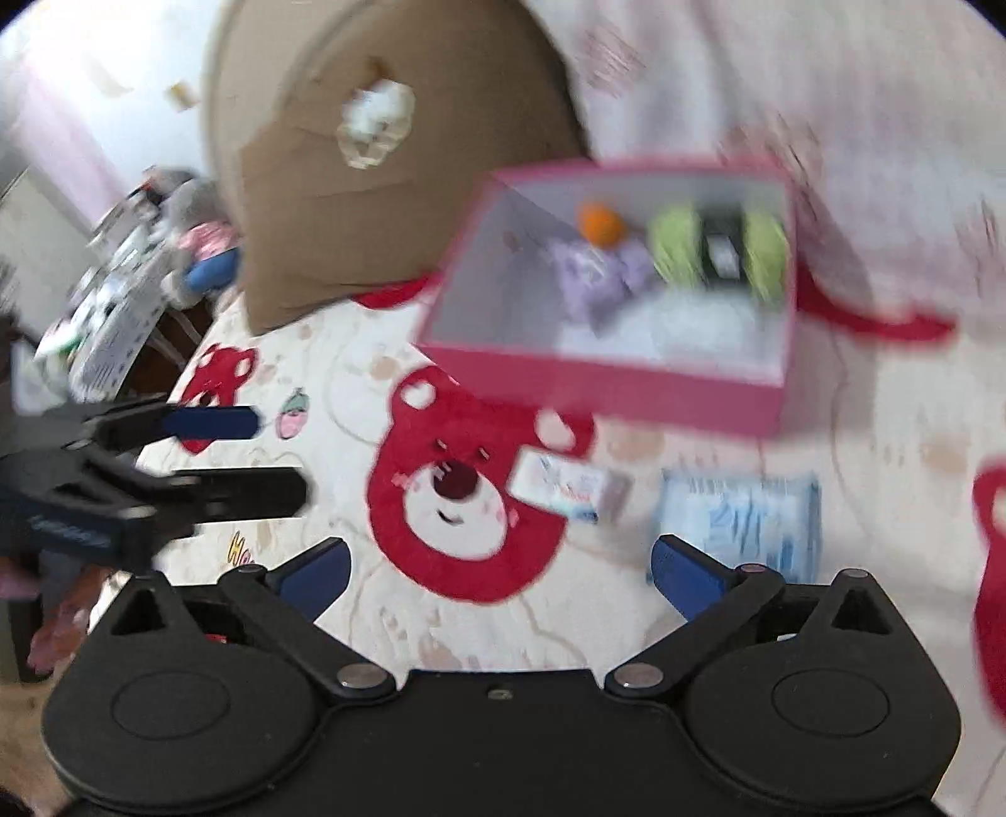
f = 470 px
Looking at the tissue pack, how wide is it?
44 mm
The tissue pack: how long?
96 mm
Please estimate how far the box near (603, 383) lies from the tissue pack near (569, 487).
91 mm
